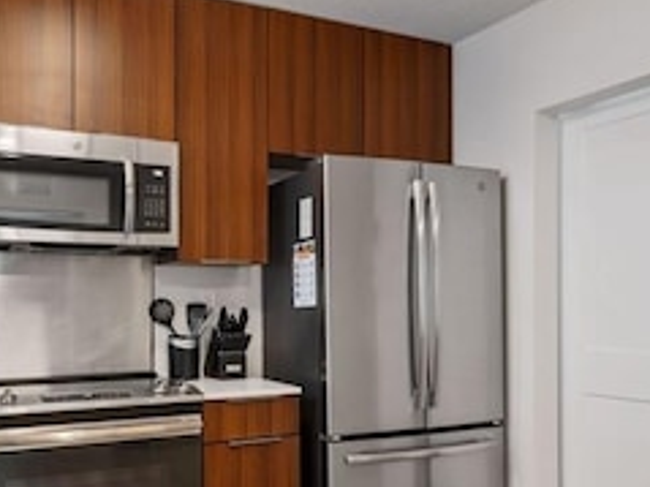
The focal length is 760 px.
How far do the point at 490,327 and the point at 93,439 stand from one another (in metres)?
1.74

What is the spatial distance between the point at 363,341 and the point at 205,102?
1.18 metres

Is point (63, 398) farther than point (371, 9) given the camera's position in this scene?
No

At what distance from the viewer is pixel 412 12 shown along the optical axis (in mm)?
3486

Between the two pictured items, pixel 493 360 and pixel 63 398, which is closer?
pixel 63 398

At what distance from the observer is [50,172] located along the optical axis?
2.87 meters

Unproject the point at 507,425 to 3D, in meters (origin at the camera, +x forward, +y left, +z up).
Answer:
(3.35, -0.83, -0.83)

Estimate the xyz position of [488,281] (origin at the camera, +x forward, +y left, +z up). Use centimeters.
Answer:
(335, -72, -18)

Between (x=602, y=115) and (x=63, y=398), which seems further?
(x=602, y=115)

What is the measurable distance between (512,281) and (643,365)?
684 millimetres

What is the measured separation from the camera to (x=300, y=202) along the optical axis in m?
3.20

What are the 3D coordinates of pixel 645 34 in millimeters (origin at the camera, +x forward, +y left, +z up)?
(2872, -1174, 745)

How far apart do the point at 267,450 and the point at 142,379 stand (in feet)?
2.17

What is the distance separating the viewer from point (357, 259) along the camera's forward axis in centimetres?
306

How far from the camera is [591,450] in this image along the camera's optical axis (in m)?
3.16

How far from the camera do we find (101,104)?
9.98ft

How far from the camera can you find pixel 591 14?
3114mm

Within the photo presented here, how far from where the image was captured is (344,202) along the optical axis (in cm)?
306

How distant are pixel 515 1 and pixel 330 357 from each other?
171cm

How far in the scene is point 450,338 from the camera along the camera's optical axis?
3210 millimetres

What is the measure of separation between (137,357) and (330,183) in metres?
1.10
